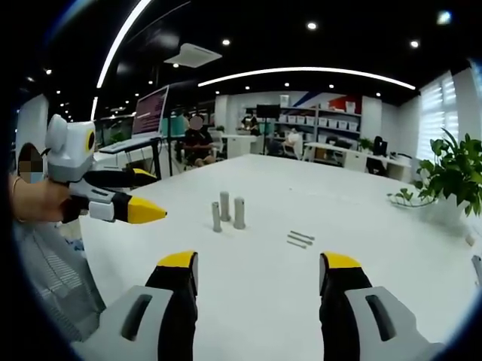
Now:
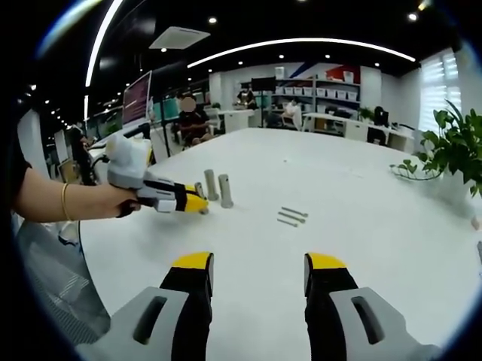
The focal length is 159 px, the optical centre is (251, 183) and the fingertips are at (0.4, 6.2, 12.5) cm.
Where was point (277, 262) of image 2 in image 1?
[288, 278]
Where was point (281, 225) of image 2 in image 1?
[290, 247]
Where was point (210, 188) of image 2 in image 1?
[224, 209]
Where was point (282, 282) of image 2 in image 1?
[293, 296]
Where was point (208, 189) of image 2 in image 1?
[222, 210]
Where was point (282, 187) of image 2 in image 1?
[289, 213]
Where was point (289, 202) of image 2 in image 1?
[296, 226]
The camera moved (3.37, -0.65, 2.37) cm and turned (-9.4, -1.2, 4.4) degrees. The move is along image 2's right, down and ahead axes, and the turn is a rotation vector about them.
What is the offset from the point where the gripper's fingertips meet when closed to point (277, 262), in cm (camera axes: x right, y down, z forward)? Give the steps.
In image 1: (288, 278)
Lens distortion: too large to triangulate
Depth by eye ≈ 19.7 cm
Right of the camera ≈ 3.6 cm
Down from the camera ≈ 10.8 cm
Offset = (right, down, depth) - fingertips = (3.6, 10.8, 19.7) - (0.4, 6.2, 12.5) = (3.2, 4.6, 7.2) cm
Between the fingers? no
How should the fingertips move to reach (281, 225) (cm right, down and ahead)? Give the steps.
In image 1: (290, 247)
Lens distortion: too large to triangulate
Depth by eye ≈ 26.0 cm
Right of the camera ≈ 5.1 cm
Down from the camera ≈ 7.2 cm
Offset = (right, down, depth) - fingertips = (5.1, 7.2, 26.0) - (0.4, 6.2, 12.5) = (4.7, 1.0, 13.5) cm
Between the fingers? no
